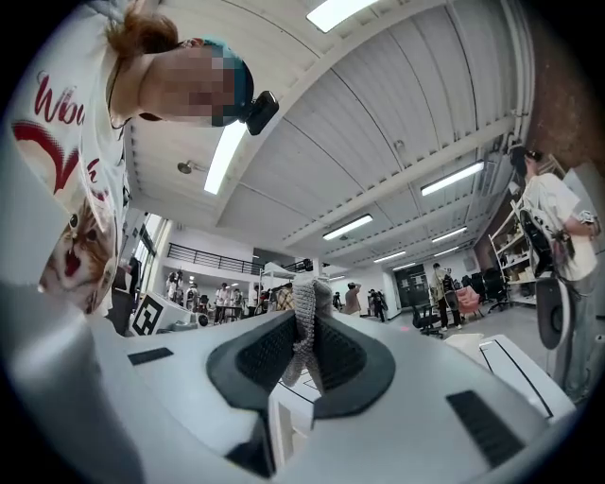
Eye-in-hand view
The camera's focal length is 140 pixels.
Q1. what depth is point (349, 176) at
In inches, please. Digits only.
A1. 86.1

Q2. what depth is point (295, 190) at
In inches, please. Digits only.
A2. 96.8

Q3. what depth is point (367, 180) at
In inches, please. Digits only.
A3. 88.3

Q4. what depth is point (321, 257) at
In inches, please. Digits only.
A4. 203.4

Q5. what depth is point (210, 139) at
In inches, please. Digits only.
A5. 56.8

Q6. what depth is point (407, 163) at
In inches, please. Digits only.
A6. 73.0

